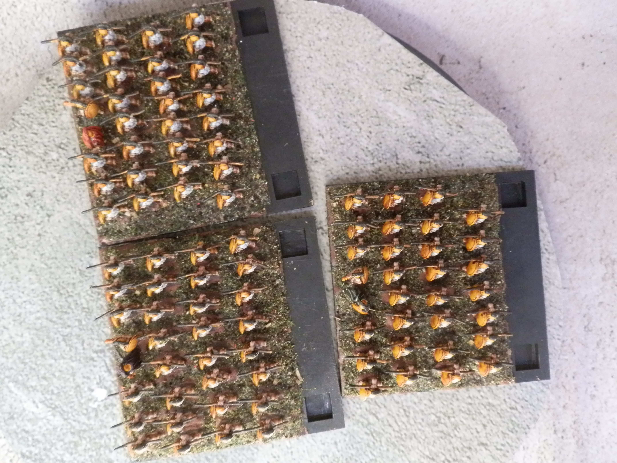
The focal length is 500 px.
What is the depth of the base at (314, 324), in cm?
14.2
